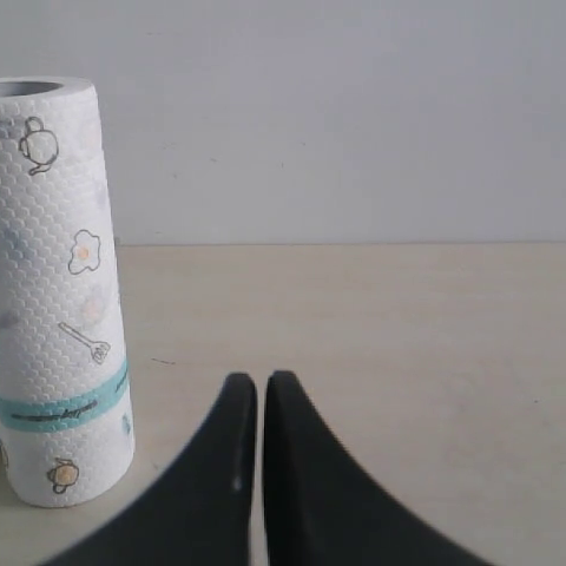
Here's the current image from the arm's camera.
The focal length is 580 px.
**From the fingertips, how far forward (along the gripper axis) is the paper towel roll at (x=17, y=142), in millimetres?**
174

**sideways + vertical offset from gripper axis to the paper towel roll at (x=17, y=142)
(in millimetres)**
left 113, then up 27

